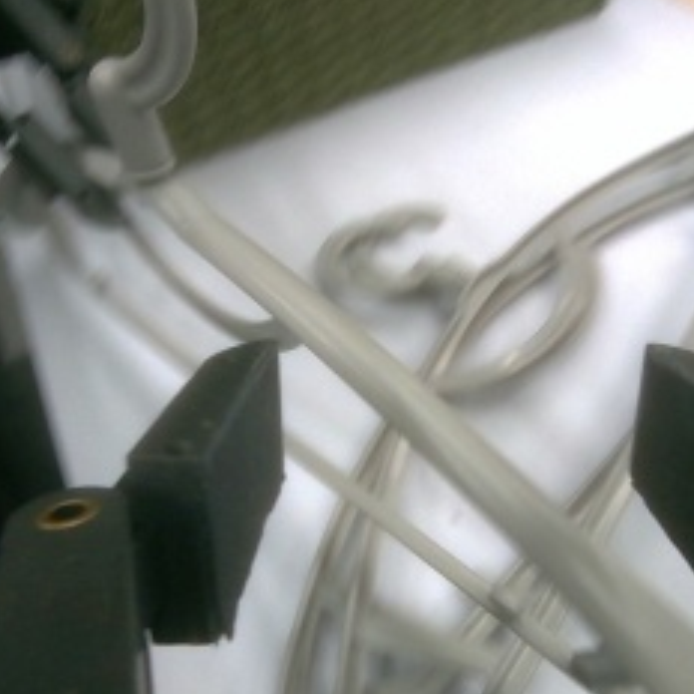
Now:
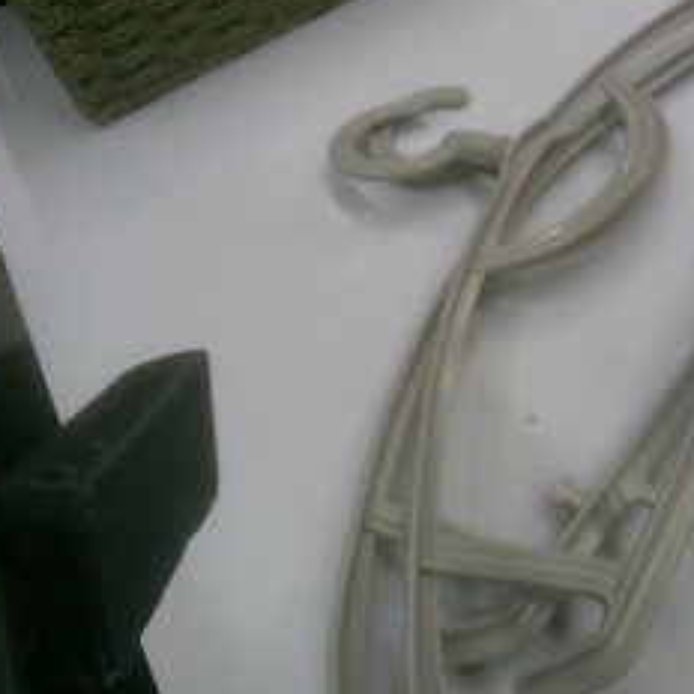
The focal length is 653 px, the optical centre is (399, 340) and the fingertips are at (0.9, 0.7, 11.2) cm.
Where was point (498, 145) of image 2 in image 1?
[459, 278]
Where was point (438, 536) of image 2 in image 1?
[369, 611]
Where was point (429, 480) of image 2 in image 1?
[368, 562]
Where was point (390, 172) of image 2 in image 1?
[367, 285]
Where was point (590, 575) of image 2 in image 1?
[479, 656]
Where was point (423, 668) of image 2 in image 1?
out of view
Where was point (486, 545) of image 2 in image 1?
[404, 623]
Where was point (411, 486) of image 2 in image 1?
[354, 564]
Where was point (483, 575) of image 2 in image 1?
[400, 644]
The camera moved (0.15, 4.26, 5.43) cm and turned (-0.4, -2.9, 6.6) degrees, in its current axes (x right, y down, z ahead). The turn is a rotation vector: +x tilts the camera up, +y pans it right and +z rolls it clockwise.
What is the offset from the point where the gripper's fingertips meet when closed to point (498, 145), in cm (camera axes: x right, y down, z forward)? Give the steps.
Match in image 1: (459, 278)
Lens distortion: small
Corrected for the turn = (459, 278) rotated by (0.4, 2.9, -6.6) degrees = (485, 265)
Disparity in y = 265 - 145 = 120 px
Pixels from centre = 265 - 340 = -75 px
Depth = (focal length * move down - pixels from centre * move ahead) / disparity = (653 * 4.26 - (-75) * 5.43) / 120 = (2781.78 - (-407.25)) / 120 = 3189.03 / 120 = 26.6 cm
Right of the camera = (x - centre x) * depth / focal length = (498 - 399) * 26.6 / 653 = 4.0 cm
Down from the camera = (y - centre y) * depth / focal length = (145 - 340) * 26.6 / 653 = -7.9 cm
From the fingertips = (right, down, depth) - fingertips = (4.0, -7.9, 26.6) - (0.9, 0.7, 11.2) = (3.1, -8.6, 15.4) cm
Between the fingers? no
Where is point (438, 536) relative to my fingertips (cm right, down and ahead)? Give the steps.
Match in image 1: (369, 611)
Lens distortion: small
Corrected for the turn = (369, 611) rotated by (0.4, 2.9, -6.6) degrees = (433, 605)
Disparity in y = 605 - 536 = 69 px
Pixels from centre = 605 - 340 = 265 px
Depth = (focal length * move down - pixels from centre * move ahead) / disparity = (653 * 4.26 - 265 * 5.43) / 69 = (2781.78 - 1438.95) / 69 = 1342.83 / 69 = 19.5 cm
Right of the camera = (x - centre x) * depth / focal length = (438 - 399) * 19.5 / 653 = 1.2 cm
Down from the camera = (y - centre y) * depth / focal length = (536 - 340) * 19.5 / 653 = 5.9 cm
From the fingertips = (right, down, depth) - fingertips = (1.2, 5.9, 19.5) - (0.9, 0.7, 11.2) = (0.3, 5.2, 8.3) cm
Between the fingers? no
